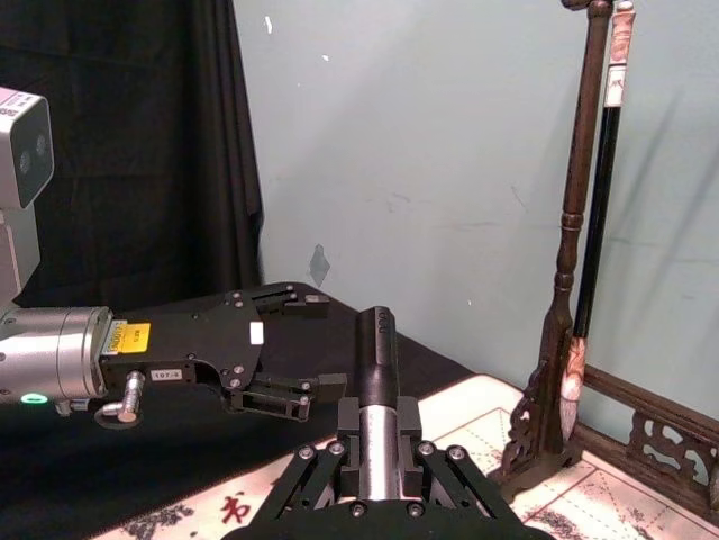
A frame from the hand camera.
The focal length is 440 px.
Operator: Find the distance between the marker at <379, 372> and the camera. (Unit: centimeters) Just the number.
Robot: 16.5
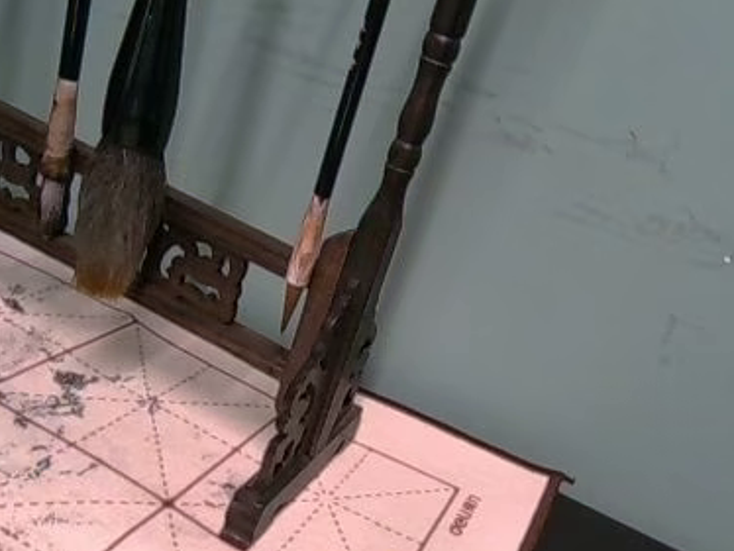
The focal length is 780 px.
Operator: Find the distance between point <634, 379> and the camera. (Unit: centimeters) Just the number.
Robot: 38.6
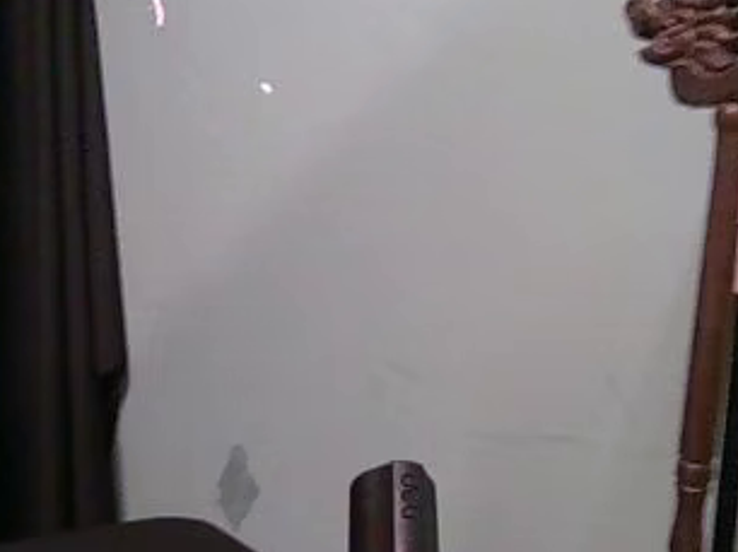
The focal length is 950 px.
Operator: Find the distance between point <683, 500> and the camera. (Unit: centimeters) Just the number.
Robot: 32.1
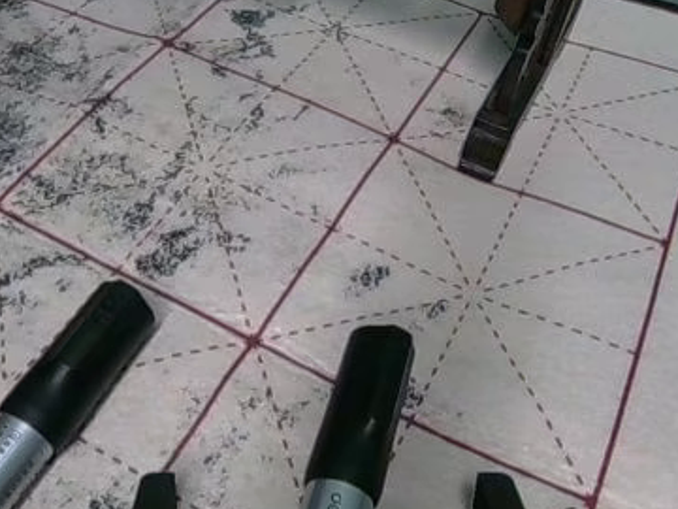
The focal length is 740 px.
Operator: Find the distance between point <562, 317> and the camera. (Unit: centimeters) Just the number.
Robot: 22.7
